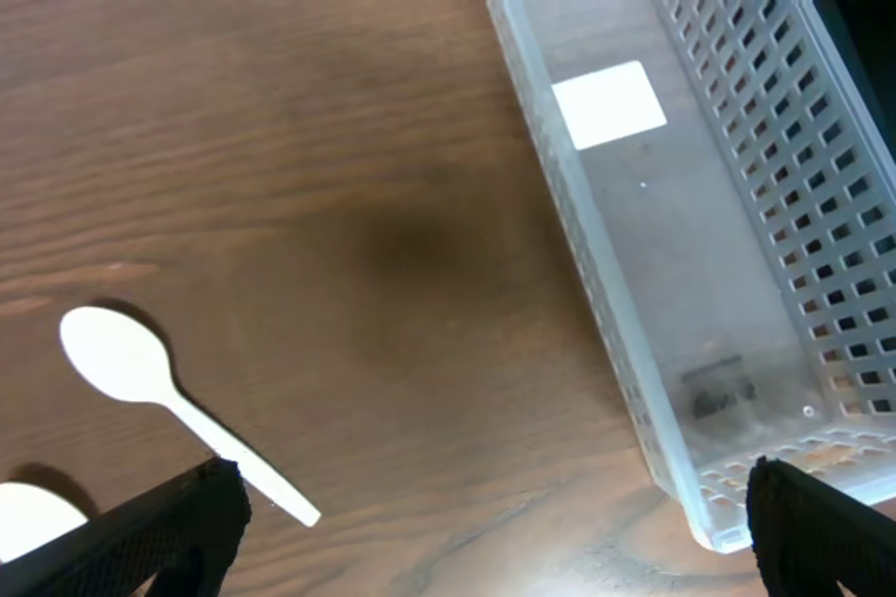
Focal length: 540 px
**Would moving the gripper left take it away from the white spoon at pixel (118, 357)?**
no

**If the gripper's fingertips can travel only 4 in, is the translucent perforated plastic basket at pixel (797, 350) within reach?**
no

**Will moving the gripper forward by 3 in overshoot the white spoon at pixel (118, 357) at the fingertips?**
no

